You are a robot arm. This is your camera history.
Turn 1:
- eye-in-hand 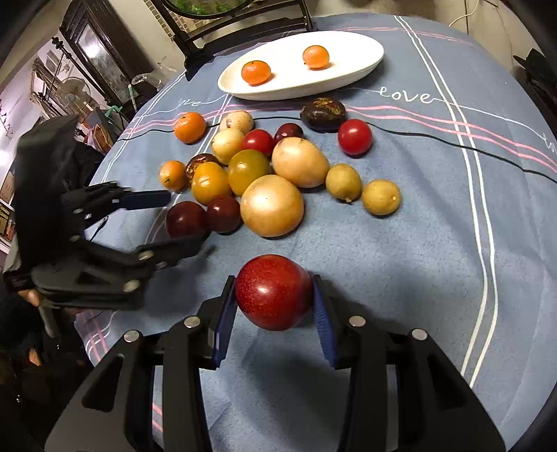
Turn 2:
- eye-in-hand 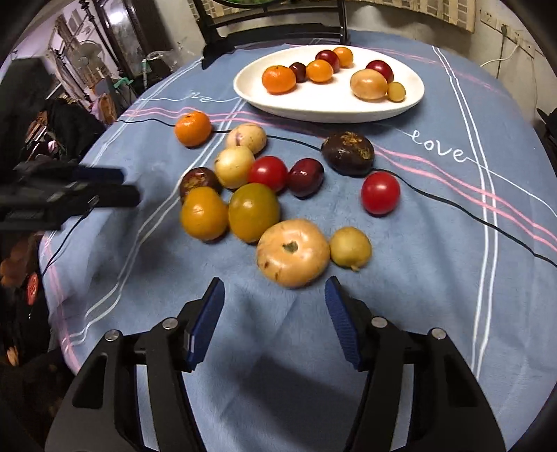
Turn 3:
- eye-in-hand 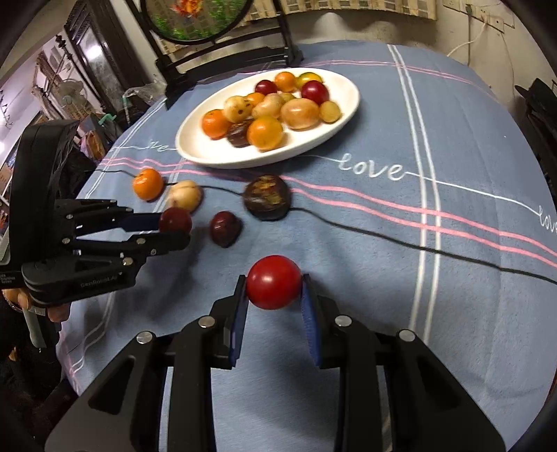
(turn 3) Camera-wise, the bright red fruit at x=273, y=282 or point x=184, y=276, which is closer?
the bright red fruit at x=273, y=282
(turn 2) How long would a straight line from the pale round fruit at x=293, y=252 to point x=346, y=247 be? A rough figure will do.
33 millimeters
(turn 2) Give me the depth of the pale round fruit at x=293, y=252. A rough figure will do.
123 millimeters
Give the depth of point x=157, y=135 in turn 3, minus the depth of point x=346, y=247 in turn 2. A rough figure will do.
245 millimeters
